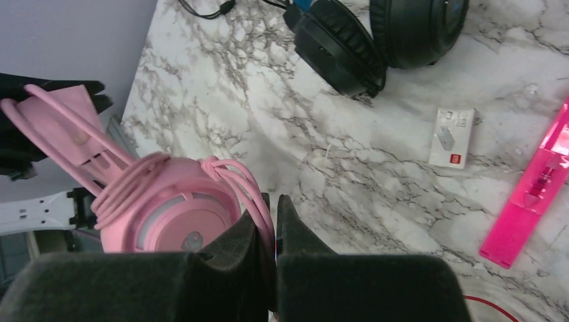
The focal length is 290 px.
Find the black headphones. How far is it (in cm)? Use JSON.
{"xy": [415, 25], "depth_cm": 21.9}
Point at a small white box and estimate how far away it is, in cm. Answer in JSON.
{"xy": [455, 120], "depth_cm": 26.4}
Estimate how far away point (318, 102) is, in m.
0.372
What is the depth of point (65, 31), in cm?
59.4
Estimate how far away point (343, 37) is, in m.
0.251
